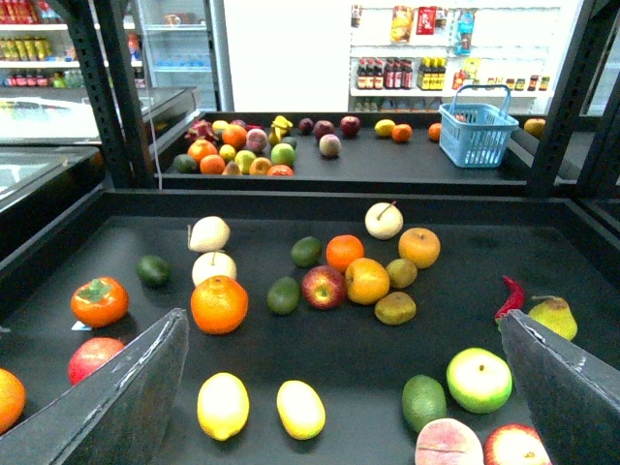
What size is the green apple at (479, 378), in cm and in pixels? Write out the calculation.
Real size: about 8.4 cm
Edge pixels: (457, 402), (500, 358)
Size in pixels = sqrt((500 - 457)^2 + (402 - 358)^2) = 62 px
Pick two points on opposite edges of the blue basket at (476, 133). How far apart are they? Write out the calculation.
Real size: about 26.1 cm
Edge pixels: (442, 126), (517, 126)
Size in pixels = 517 - 442 = 75 px
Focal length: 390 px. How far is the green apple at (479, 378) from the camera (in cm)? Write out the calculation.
Depth = focal length * real size / size in pixels = 390 * 8.4 / 62 = 52.8 cm
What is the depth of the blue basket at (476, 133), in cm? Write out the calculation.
Depth = focal length * real size / size in pixels = 390 * 26.1 / 75 = 135.7 cm
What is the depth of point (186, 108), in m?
1.75
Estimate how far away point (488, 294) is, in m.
0.74
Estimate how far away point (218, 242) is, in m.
0.84
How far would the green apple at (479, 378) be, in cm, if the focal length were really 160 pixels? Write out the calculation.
Depth = focal length * real size / size in pixels = 160 * 8.4 / 62 = 21.7 cm
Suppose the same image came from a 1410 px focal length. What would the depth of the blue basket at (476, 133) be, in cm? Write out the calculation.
Depth = focal length * real size / size in pixels = 1410 * 26.1 / 75 = 490.7 cm
